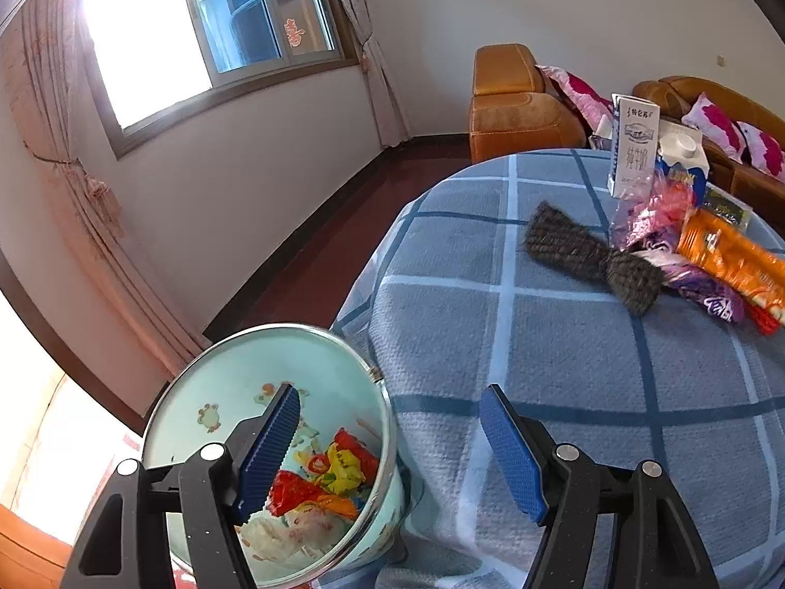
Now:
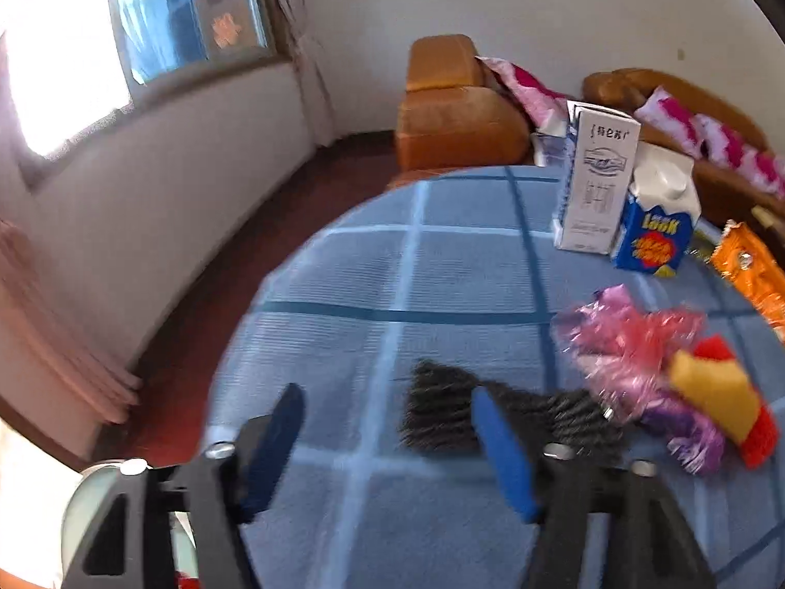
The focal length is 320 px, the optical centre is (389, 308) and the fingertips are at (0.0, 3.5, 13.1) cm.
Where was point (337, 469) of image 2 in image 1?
[492, 292]
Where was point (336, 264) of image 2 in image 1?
[462, 193]
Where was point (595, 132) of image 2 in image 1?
[630, 113]
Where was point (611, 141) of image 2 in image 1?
[641, 119]
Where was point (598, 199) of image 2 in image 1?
[637, 160]
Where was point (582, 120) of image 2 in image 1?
[622, 105]
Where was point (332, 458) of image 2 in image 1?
[487, 287]
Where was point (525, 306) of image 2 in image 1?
[595, 223]
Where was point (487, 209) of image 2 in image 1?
[562, 172]
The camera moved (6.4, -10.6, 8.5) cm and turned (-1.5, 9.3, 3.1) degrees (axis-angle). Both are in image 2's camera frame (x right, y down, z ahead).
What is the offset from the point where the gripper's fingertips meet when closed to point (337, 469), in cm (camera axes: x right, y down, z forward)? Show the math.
Match in image 1: (492, 292)
Lens distortion: too large to triangulate
Depth ~ 15.1 cm
Right of the camera ~ -2.7 cm
Down from the camera ~ 8.4 cm
From the fingertips = (right, down, depth) - fingertips = (-2.7, 8.4, 15.1) - (0.0, 3.5, 13.1) = (-2.7, 4.9, 2.0) cm
Is that point where the fingertips would close? no
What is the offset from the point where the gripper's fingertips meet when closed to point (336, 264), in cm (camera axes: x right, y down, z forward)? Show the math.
Match in image 1: (462, 193)
Lens distortion: too large to triangulate
Depth ~ 26.5 cm
Right of the camera ~ -4.4 cm
Down from the camera ~ -3.8 cm
From the fingertips = (right, down, depth) - fingertips = (-4.4, -3.8, 26.5) - (0.0, 3.5, 13.1) = (-4.4, -7.3, 13.4) cm
Is that point where the fingertips would close? no
